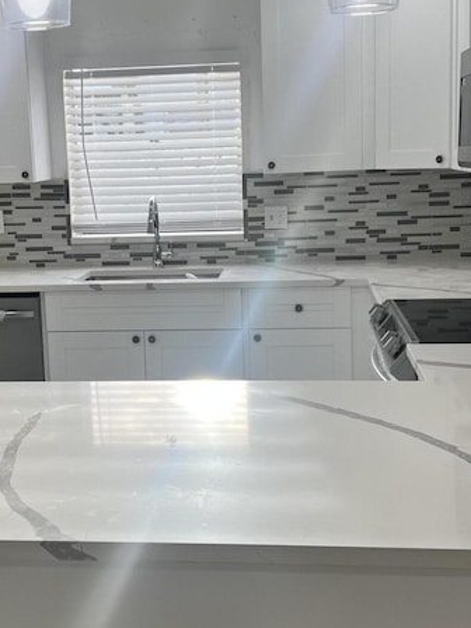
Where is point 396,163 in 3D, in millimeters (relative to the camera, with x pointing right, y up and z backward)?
(691, 652, -3631)

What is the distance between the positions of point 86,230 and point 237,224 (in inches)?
29.7

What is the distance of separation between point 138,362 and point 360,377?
3.08 feet

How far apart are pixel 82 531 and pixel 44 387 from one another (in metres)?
0.72

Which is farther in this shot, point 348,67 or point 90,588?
point 348,67

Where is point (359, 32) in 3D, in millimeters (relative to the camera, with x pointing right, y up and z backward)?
(529, 1202, -3571)

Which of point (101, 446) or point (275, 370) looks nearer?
point (101, 446)

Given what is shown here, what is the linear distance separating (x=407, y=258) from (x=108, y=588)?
9.95 ft

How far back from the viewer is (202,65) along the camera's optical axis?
3929 mm

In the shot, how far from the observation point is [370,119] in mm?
3639

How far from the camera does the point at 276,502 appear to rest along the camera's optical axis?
46.9 inches

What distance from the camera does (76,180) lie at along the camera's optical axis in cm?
408

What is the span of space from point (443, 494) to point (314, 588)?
0.74 ft

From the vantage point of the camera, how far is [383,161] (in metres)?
3.65

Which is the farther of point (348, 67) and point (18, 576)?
point (348, 67)

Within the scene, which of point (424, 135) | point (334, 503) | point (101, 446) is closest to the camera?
point (334, 503)

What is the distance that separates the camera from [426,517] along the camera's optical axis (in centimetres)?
114

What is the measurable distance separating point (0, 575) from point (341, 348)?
2438 millimetres

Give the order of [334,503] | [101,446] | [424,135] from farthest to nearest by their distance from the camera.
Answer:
[424,135] → [101,446] → [334,503]

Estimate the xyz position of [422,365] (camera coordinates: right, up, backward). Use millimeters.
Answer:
(433, -118, -1971)

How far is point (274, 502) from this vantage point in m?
1.19

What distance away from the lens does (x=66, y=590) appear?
4.02 feet

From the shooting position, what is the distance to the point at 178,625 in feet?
3.99
